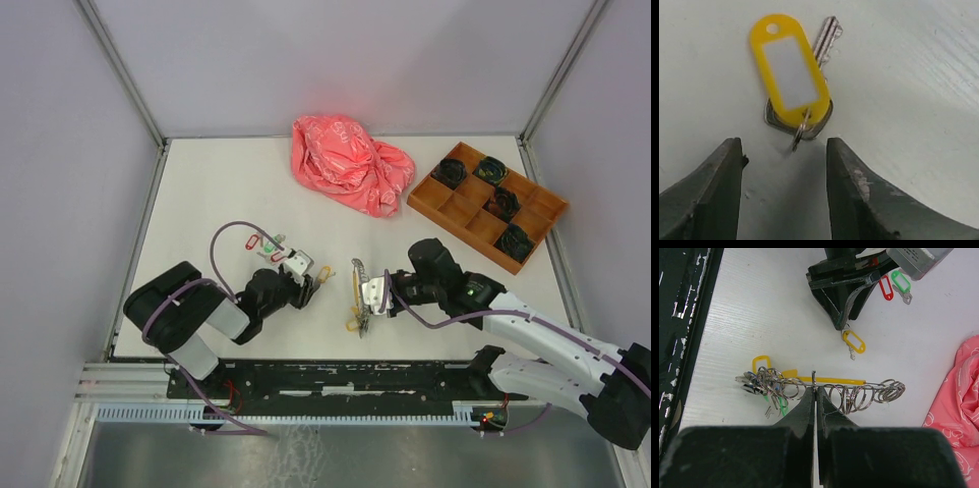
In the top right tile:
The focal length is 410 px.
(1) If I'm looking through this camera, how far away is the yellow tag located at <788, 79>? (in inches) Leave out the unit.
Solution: 6.2
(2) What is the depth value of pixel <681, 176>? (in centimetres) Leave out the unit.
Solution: 14.6
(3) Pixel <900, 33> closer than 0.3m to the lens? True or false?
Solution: true
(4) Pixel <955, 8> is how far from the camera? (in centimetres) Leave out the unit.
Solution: 17.8
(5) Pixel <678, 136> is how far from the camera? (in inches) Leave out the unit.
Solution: 5.9
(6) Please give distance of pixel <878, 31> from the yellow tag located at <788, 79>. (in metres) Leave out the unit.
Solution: 0.044
